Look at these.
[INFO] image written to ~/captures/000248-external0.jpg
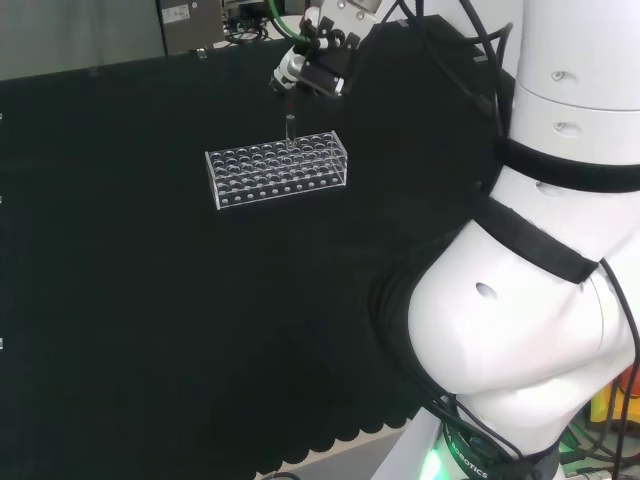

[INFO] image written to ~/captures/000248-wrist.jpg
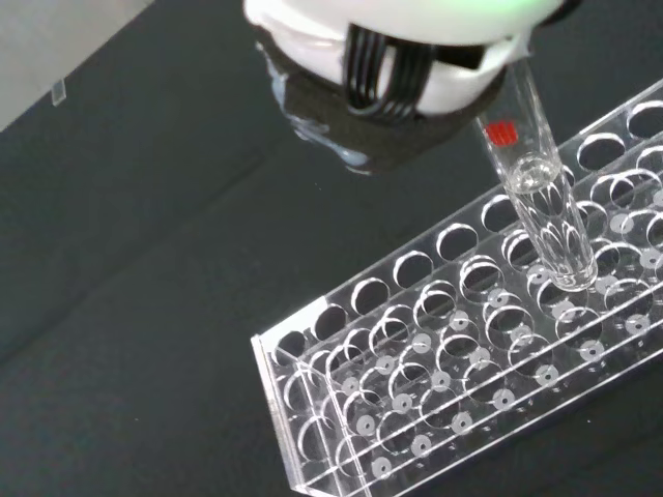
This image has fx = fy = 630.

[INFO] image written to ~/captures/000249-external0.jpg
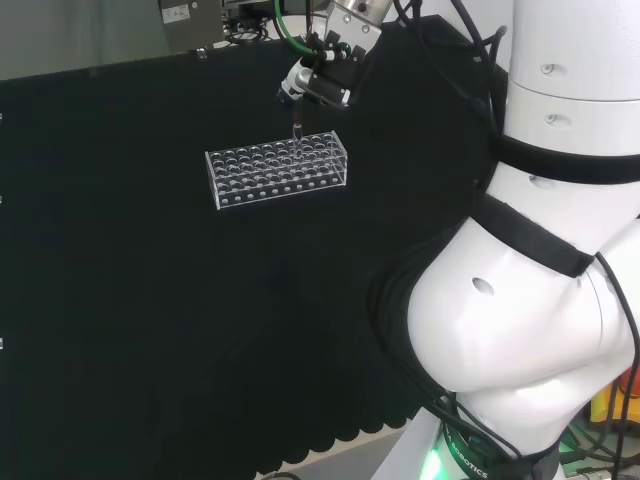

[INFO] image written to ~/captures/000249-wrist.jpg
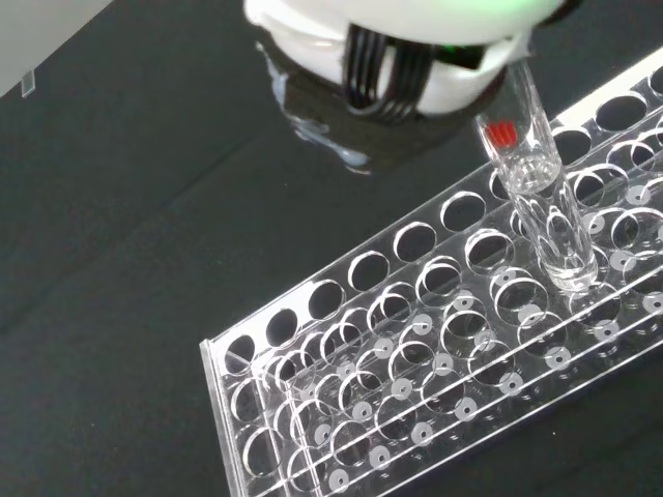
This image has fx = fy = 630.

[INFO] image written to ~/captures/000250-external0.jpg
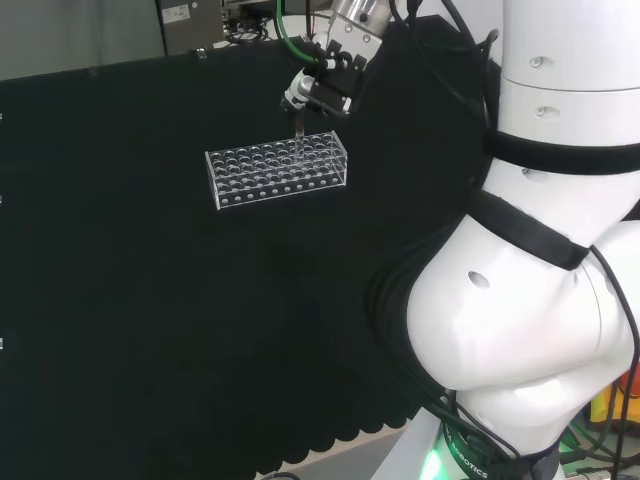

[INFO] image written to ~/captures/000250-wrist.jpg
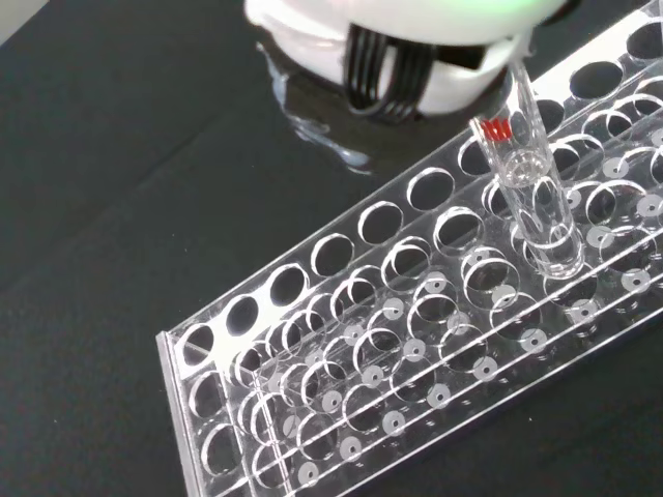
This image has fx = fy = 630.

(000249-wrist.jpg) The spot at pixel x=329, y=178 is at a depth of forty-one centimetres.
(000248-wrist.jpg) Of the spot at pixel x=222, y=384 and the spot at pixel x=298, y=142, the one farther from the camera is the spot at pixel x=298, y=142.
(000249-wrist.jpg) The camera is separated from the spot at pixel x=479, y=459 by twenty-nine centimetres.
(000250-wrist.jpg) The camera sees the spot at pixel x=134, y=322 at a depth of forty centimetres.
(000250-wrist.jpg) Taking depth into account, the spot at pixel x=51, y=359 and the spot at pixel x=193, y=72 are twenty-three centimetres apart.
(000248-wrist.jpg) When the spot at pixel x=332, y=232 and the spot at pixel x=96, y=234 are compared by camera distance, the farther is the spot at pixel x=96, y=234.
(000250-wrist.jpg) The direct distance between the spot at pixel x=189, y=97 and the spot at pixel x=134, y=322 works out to eighteen centimetres.
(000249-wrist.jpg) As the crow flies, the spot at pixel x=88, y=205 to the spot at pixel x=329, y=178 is twenty-four centimetres.
